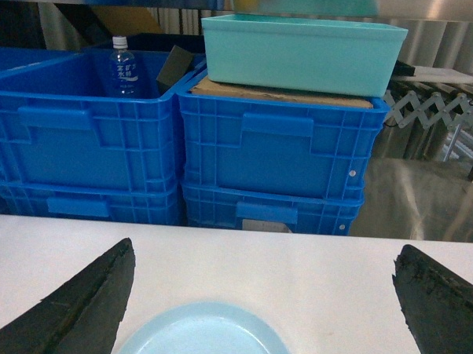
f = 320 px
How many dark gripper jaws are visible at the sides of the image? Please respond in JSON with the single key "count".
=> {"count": 2}
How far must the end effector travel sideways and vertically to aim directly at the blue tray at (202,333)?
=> Left by 50 millimetres; down by 258 millimetres.
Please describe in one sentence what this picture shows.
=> The picture shows a white tabletop with a pale round object on it, a dark gripper jaw at each side, and blue plastic crates behind the table with a teal container on top.
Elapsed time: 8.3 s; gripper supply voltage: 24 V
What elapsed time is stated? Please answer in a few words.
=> 8.3 s
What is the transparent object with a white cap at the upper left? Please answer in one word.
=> Bottle
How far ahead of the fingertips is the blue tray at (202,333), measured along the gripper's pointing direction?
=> 142 millimetres.
